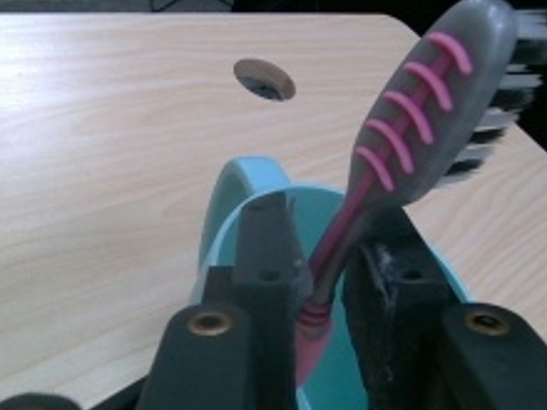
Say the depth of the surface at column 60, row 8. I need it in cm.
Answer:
152.7 centimeters
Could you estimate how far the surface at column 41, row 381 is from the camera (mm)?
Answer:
201 millimeters
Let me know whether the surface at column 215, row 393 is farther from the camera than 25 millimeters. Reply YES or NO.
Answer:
YES
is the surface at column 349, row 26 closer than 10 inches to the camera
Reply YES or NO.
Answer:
NO
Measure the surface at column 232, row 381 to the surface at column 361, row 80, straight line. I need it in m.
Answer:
0.428 meters
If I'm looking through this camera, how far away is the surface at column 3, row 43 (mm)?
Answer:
320 millimeters
